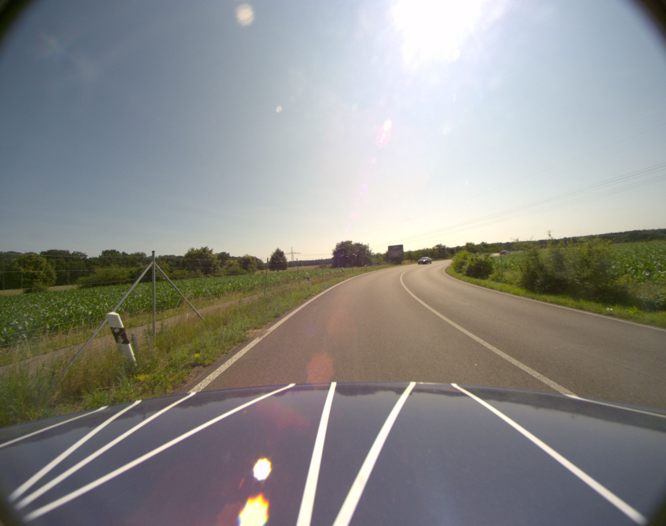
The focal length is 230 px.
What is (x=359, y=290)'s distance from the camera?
43.4ft

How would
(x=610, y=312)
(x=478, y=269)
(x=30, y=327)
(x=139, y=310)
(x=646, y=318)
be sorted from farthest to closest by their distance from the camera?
(x=478, y=269)
(x=139, y=310)
(x=30, y=327)
(x=610, y=312)
(x=646, y=318)

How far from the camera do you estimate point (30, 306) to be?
54.6ft

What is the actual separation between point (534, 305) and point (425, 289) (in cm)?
504

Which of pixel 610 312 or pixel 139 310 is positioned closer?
pixel 610 312

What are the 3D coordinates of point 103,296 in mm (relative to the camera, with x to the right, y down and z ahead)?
(-21259, 2807, 21590)

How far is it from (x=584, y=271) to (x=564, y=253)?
951 millimetres

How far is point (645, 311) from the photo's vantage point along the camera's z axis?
6.69 metres

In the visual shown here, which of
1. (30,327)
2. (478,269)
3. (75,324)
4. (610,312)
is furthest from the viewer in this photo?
(478,269)

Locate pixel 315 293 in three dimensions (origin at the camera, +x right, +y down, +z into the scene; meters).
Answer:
(-0.94, 1.44, 11.98)

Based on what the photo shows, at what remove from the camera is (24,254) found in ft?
140

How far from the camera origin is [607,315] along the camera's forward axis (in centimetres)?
661

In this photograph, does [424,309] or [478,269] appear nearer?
[424,309]

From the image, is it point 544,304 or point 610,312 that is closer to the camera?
point 610,312

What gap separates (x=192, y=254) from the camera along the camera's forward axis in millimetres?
59528

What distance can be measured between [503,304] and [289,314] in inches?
305

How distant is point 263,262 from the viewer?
71746 mm

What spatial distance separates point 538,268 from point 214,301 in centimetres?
1804

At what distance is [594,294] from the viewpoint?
819 cm

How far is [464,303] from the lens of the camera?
9.08 m

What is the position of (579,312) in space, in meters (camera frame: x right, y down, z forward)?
(7.62, 1.45, 7.25)

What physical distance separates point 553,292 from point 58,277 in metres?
72.1

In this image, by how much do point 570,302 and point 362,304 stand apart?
7.44m
